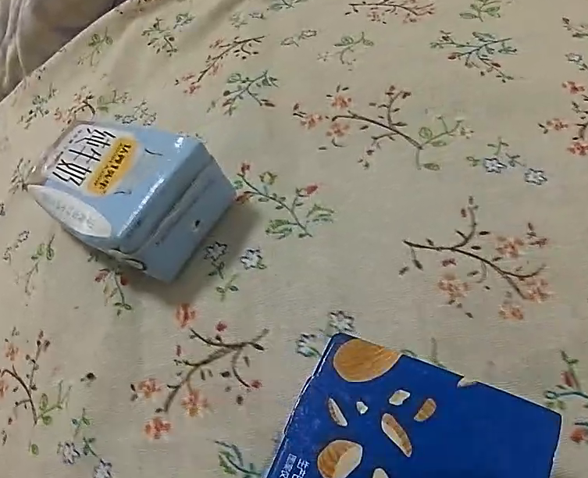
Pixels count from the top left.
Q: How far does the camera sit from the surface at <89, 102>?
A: 311 mm.
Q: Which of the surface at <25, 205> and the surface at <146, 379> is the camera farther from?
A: The surface at <25, 205>.
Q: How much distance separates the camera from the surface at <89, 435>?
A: 172 mm.
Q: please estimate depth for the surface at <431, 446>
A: 89 mm.
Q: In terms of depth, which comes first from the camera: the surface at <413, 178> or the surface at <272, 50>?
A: The surface at <413, 178>.
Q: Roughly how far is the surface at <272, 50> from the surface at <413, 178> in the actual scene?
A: 136 mm.
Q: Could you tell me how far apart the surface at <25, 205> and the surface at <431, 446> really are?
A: 289 mm.
